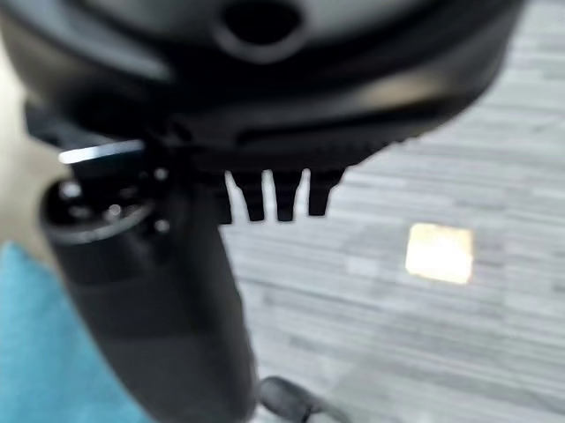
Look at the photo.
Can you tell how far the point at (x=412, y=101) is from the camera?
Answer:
0.053 m from the camera.
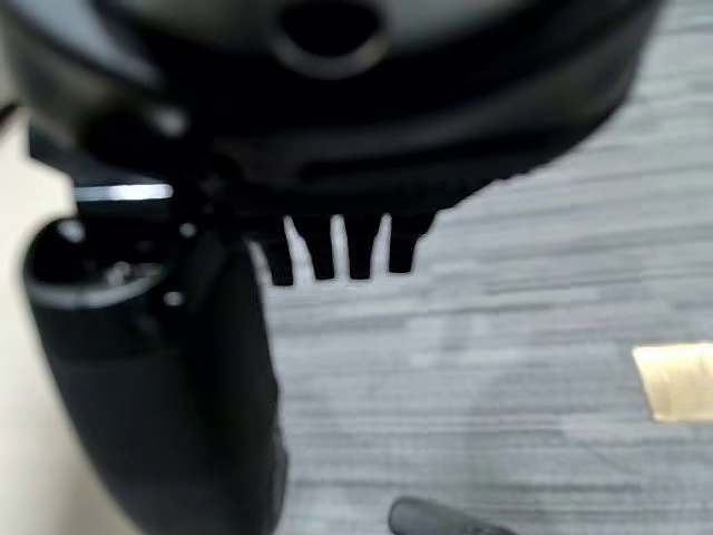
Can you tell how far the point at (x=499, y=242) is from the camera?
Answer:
0.704 m from the camera.
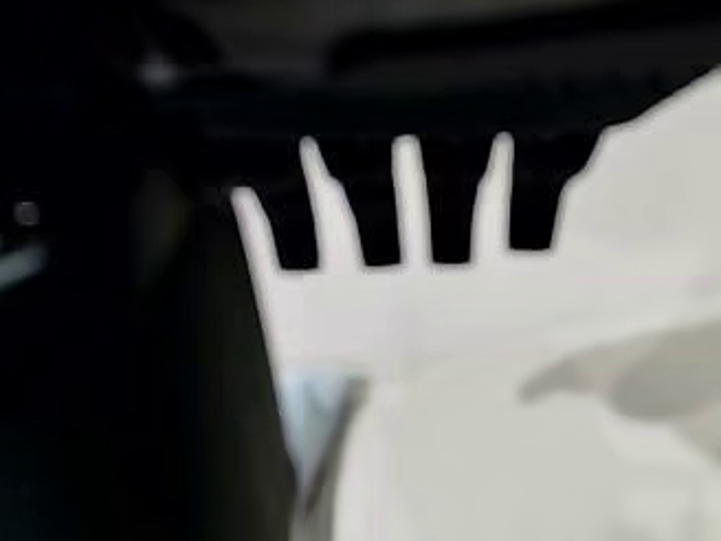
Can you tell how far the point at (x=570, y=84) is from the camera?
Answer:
0.065 m from the camera.
